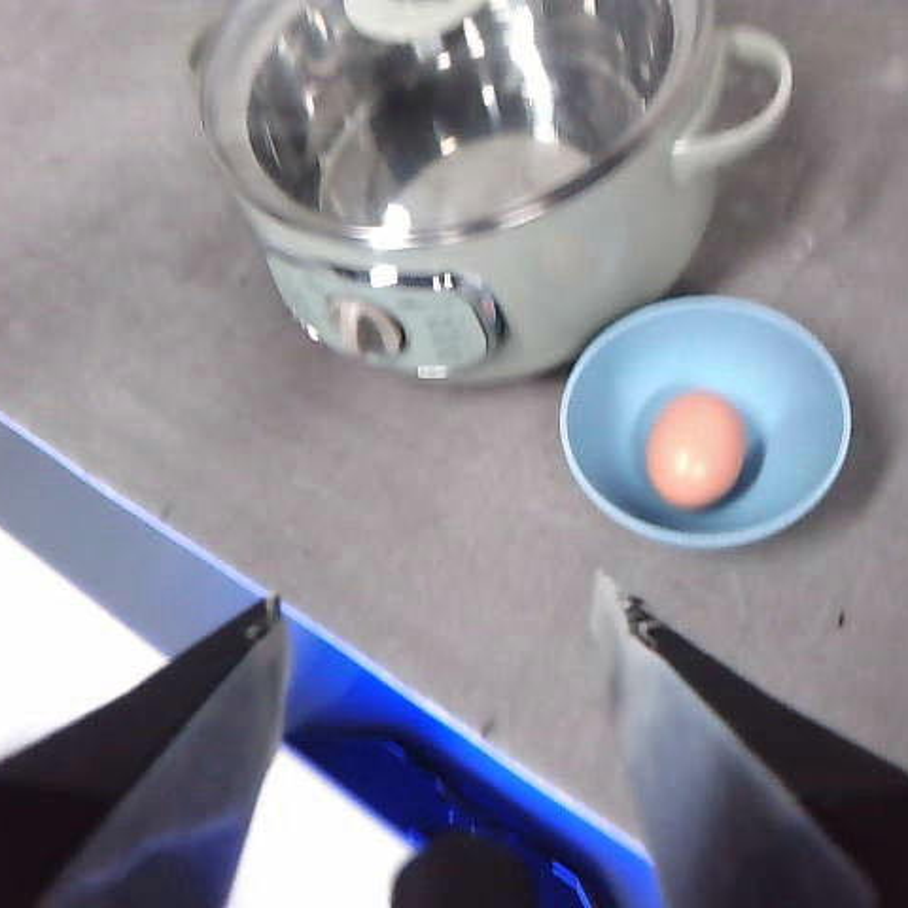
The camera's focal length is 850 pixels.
the egg width estimate ... 0.043 metres
the steamer range from camera ... 0.362 metres
straight-line distance the plate at (782, 358) to the steamer at (585, 244) ... 0.107 metres
